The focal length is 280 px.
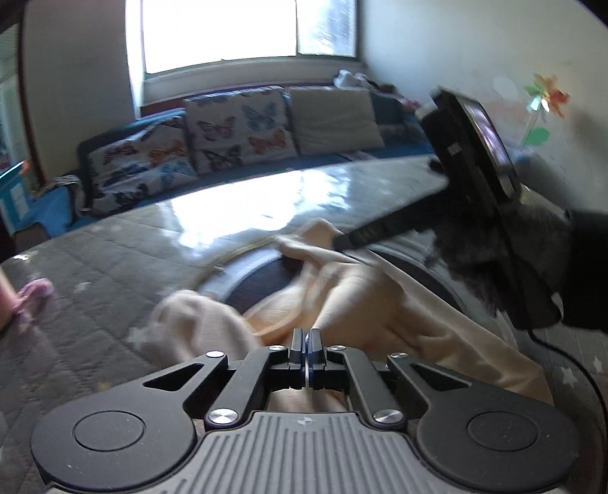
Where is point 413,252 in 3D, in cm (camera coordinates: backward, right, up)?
(-31.4, 12.4, 1.7)

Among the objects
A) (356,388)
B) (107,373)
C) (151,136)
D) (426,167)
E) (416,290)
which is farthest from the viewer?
(151,136)

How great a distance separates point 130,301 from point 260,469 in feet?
0.89

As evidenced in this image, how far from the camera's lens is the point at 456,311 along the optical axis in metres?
0.23

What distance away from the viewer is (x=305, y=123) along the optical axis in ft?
5.38

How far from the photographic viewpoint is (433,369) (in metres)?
0.08

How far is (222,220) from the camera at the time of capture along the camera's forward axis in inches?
14.69

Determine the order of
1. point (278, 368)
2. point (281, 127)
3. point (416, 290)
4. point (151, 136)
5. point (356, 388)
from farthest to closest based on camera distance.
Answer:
point (281, 127) → point (151, 136) → point (416, 290) → point (278, 368) → point (356, 388)

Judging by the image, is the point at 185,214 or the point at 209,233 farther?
the point at 185,214

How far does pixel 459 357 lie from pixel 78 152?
1.99m

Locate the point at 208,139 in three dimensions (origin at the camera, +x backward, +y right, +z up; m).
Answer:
(-1.443, -0.564, 0.731)

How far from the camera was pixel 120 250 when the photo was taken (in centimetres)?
32.6

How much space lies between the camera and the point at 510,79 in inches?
42.99

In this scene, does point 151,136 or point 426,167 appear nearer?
point 426,167

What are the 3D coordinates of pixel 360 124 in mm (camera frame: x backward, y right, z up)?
(-1720, 360, 959)

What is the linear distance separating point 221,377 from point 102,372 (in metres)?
0.19

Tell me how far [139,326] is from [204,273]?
0.09 meters

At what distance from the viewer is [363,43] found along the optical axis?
7.158 feet

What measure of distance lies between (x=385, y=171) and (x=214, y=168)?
124.9cm

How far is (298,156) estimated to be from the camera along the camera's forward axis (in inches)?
65.74

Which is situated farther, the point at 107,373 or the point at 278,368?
the point at 107,373

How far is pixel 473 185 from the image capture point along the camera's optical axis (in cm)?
16.4

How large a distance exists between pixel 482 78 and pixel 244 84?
73.16 inches
